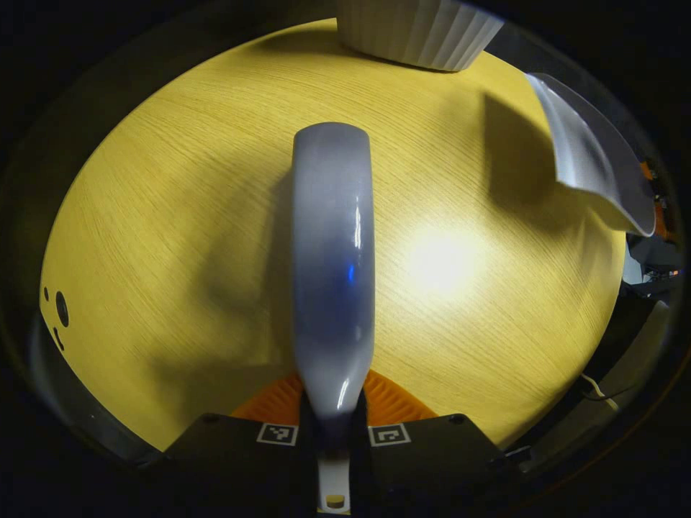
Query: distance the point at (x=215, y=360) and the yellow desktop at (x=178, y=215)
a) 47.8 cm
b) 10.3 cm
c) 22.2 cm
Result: b) 10.3 cm
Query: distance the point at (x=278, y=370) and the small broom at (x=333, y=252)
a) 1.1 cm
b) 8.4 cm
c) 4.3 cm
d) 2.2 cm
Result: b) 8.4 cm
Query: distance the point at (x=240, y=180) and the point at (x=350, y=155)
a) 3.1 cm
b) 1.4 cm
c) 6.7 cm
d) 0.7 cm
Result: c) 6.7 cm
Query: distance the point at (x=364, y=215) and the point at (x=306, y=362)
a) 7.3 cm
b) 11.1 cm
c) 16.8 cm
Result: a) 7.3 cm
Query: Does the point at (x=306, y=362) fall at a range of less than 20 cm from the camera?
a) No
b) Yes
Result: b) Yes
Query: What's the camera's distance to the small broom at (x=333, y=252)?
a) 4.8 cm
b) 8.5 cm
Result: b) 8.5 cm
